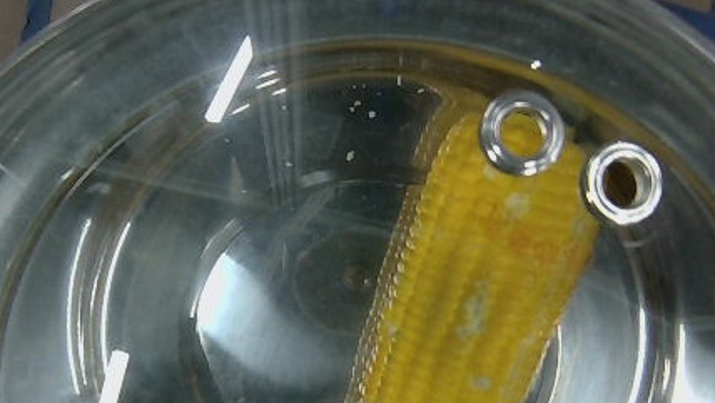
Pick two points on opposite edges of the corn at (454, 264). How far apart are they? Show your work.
Physical size ≈ 5.4 cm
Opposite edges: (392, 239), (563, 308)
Size in the image = √((563 - 392)² + (308 - 239)²) = 184 px
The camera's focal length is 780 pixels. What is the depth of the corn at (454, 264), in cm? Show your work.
Distance from the camera = focal length · physical size / size in the image = 780 · 5.4 / 184 = 22.9 cm
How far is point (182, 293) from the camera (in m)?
0.246
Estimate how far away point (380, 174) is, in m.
0.231
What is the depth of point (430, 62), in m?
0.185
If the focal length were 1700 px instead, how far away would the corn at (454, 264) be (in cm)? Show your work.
Distance from the camera = focal length · physical size / size in the image = 1700 · 5.4 / 184 = 49.9 cm
